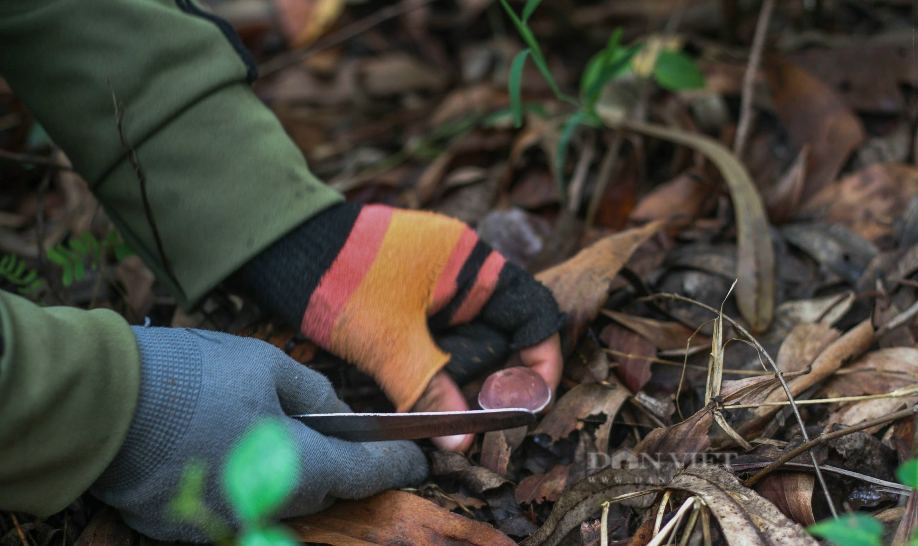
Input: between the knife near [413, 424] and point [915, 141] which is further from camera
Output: Point [915, 141].
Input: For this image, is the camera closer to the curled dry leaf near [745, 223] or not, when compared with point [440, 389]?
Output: No.
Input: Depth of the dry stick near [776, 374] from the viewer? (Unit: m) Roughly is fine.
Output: 0.37 m.
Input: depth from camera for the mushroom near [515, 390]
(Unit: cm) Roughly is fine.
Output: 42 cm.
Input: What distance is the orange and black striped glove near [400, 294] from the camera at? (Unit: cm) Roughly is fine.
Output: 42 cm.
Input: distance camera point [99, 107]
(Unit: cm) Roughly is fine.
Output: 43 cm.
